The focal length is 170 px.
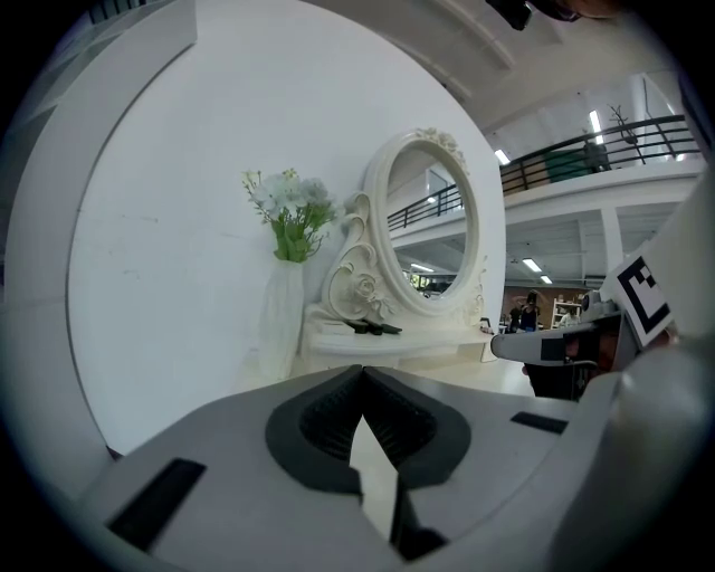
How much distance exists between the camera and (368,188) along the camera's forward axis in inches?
15.45

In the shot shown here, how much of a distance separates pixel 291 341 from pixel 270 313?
58mm

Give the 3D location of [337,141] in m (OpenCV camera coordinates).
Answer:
(-0.061, -0.409, 0.394)

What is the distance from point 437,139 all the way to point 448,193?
0.701ft

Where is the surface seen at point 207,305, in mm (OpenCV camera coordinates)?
(-342, 47, 303)

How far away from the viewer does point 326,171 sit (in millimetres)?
392

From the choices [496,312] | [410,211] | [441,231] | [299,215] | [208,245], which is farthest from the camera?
[496,312]

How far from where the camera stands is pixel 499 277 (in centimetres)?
78.1

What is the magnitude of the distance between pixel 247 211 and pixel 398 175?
16.81 inches

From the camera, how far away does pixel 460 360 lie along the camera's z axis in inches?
19.46

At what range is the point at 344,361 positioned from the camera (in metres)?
0.27

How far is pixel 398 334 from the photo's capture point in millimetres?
393

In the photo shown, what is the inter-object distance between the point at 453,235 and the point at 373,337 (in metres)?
0.50

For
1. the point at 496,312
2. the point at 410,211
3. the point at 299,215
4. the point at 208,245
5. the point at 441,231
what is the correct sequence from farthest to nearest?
the point at 496,312 → the point at 441,231 → the point at 410,211 → the point at 208,245 → the point at 299,215

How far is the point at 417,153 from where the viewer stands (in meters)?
0.48

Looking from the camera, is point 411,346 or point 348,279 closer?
point 411,346

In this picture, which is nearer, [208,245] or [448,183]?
[208,245]

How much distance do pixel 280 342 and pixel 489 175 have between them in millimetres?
1275

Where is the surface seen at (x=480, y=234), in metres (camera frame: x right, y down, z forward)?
(0.501, -0.209, 0.594)

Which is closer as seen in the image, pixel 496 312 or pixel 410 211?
pixel 410 211

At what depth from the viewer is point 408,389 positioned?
2.93 inches

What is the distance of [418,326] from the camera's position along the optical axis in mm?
484

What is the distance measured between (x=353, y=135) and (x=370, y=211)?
276 mm
